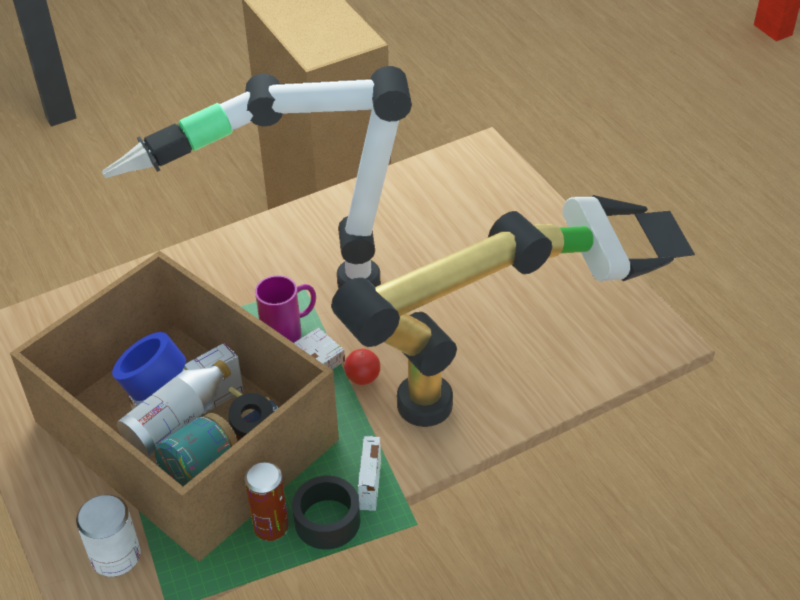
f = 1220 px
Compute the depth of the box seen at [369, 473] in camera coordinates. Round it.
Approximately 6 ft

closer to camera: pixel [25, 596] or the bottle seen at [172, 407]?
The bottle seen at [172, 407]

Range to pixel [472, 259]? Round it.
Approximately 6 ft

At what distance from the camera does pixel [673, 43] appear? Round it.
Approximately 14 ft

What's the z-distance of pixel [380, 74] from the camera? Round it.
Approximately 6 ft

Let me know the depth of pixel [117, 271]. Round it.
Approximately 7 ft

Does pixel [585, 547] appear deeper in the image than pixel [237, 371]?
Yes

